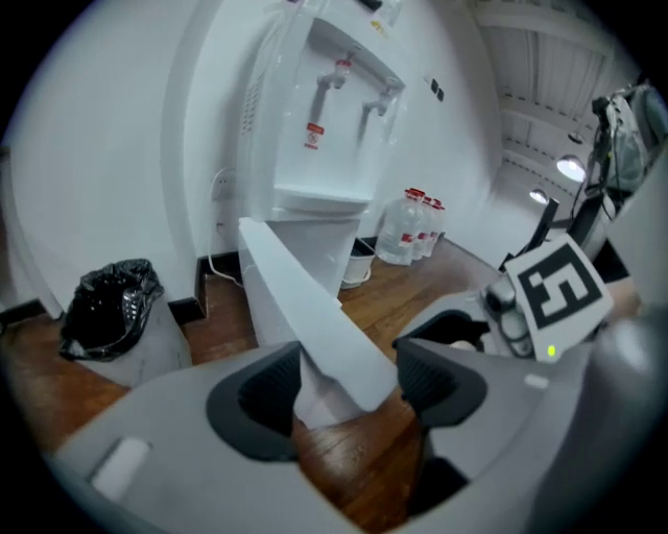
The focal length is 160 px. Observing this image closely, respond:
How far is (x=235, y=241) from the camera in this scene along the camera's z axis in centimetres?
58.7

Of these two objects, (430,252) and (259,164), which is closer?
(259,164)

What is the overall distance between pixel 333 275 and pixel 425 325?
388mm

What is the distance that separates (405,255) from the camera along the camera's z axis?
1004 mm

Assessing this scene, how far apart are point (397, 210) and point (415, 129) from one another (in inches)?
22.53

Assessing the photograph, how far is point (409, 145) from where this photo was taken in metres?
0.817

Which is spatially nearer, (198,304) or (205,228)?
(198,304)

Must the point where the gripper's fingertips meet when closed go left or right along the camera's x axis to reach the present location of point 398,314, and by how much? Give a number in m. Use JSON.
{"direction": "right", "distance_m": 0.264}

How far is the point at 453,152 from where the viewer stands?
3.700 feet

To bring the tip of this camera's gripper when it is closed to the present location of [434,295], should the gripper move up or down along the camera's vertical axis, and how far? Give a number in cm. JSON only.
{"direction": "down", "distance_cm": 13.4}

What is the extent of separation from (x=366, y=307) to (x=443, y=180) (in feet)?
4.971

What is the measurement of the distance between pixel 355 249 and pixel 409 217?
432 millimetres

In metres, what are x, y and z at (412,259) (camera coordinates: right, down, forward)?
(0.599, -0.039, 1.160)

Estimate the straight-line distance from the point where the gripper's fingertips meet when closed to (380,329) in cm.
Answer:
52.2

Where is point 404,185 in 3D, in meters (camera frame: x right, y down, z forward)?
(0.481, -0.563, 0.994)

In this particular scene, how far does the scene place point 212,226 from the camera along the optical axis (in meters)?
0.504

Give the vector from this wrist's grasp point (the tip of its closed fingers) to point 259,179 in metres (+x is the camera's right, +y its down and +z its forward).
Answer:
(-0.118, -0.174, 0.084)

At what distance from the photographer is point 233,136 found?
378 mm

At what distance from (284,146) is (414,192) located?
36.34 inches

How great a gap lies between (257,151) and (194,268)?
1.727 ft

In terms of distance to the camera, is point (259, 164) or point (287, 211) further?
point (287, 211)

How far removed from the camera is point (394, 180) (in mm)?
915

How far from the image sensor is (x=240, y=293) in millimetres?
542

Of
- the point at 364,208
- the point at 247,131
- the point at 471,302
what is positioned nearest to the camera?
the point at 471,302

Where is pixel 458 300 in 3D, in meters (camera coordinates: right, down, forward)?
(0.131, 0.040, 0.141)

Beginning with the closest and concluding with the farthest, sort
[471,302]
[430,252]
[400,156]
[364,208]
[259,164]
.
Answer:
[471,302] < [259,164] < [364,208] < [400,156] < [430,252]

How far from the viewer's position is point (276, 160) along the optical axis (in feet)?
0.627
